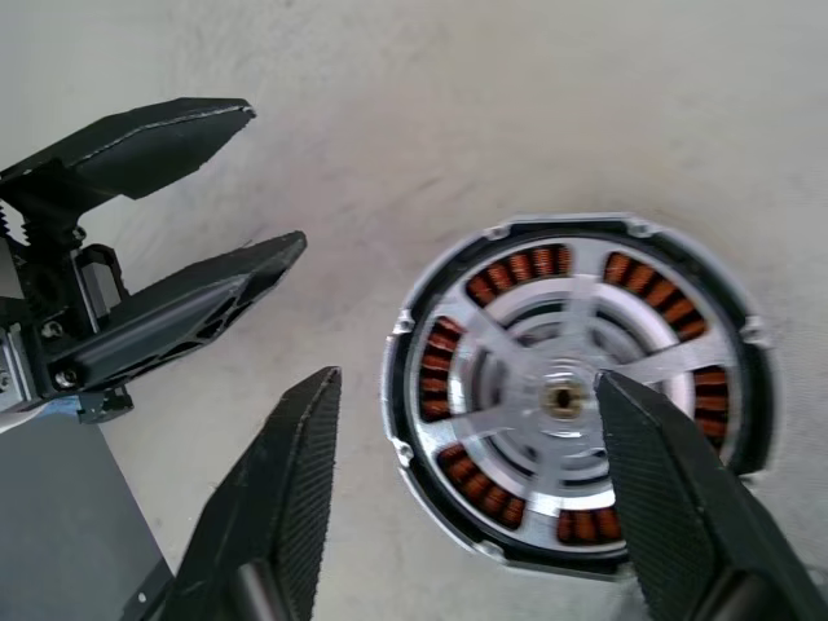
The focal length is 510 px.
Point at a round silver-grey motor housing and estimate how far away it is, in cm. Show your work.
Location: (541, 303)
Endpoints: (415, 496), (725, 272)
Span in pixels = √((725 − 415)² + (496 − 272)²) = 382 px
True span ≈ 9.1 cm
Distance from the camera = focal length × true span / span in pixels = 510 × 9.1 / 382 = 12.1 cm
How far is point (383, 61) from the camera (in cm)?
20.9
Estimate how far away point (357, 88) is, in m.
0.213
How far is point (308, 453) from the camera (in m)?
0.079
